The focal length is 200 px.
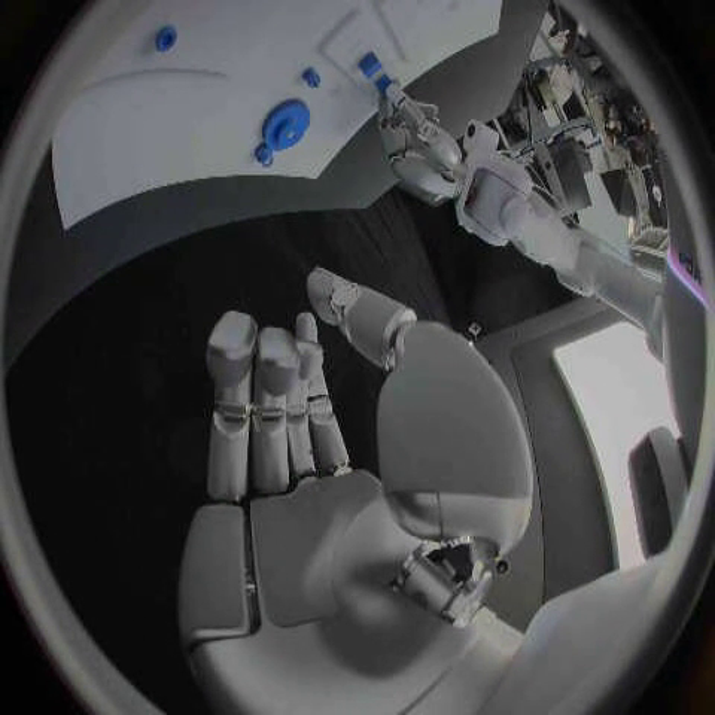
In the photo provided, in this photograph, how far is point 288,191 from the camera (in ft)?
1.06

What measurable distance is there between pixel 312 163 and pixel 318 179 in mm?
73

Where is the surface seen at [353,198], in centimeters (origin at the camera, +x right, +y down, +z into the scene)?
(0.6, -42.6, 59.6)

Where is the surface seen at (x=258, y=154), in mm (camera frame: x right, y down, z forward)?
(-115, -199, 182)

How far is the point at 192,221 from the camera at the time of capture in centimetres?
20.3

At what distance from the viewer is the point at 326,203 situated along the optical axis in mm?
499

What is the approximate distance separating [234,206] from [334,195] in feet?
1.02

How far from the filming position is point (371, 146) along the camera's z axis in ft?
1.10

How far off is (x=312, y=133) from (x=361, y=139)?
0.434 ft

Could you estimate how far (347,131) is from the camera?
0.822 feet

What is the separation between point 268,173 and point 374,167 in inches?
13.34

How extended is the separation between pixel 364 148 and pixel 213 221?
31.3 cm

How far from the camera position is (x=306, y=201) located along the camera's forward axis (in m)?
0.41

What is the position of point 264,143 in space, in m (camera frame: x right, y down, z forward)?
(-0.106, -0.207, 0.177)

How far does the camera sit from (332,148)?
274mm

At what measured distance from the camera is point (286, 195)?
333mm

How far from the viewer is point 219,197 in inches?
8.19
